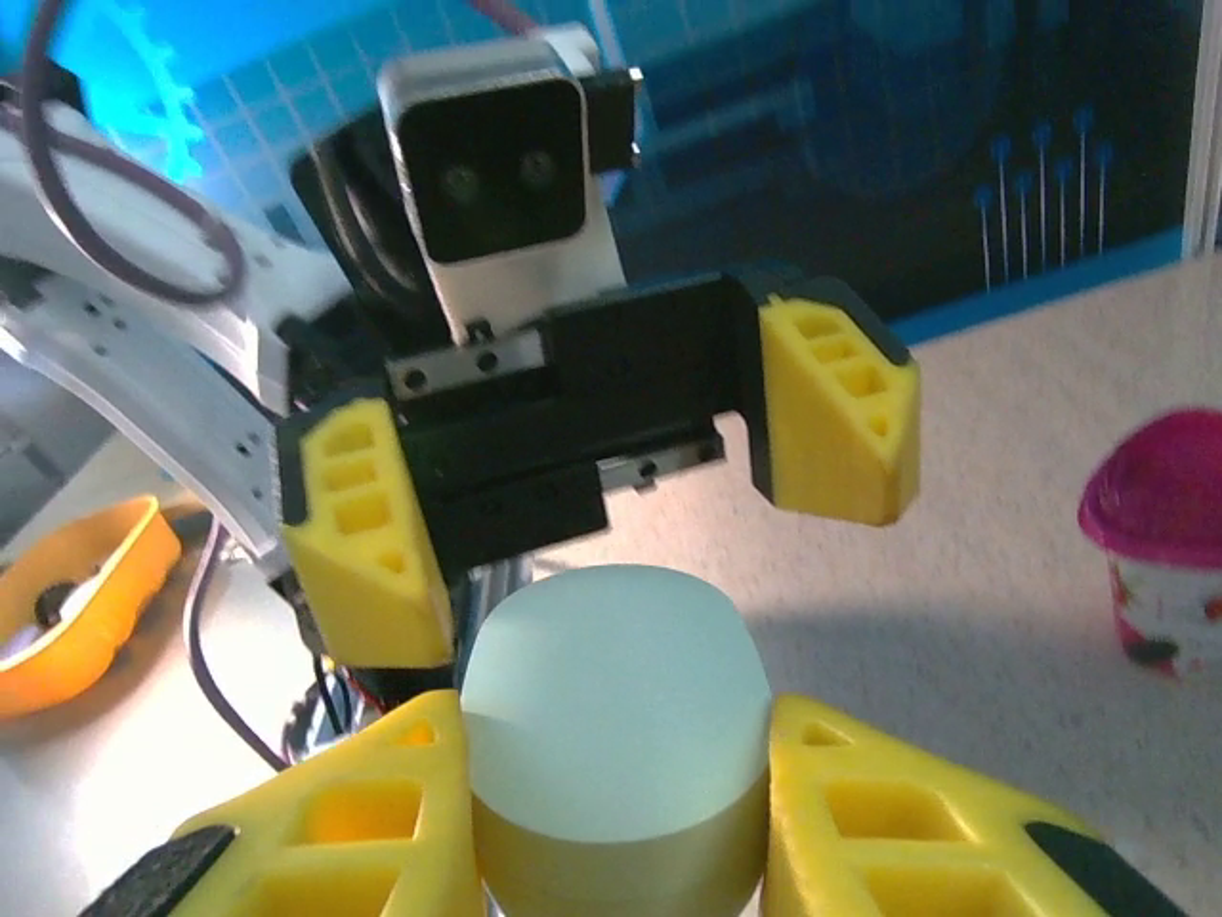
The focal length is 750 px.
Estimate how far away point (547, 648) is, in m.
0.10
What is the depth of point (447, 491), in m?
0.21
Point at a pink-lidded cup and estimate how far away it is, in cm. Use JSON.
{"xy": [1152, 501], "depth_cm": 33.2}
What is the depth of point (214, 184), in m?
0.65
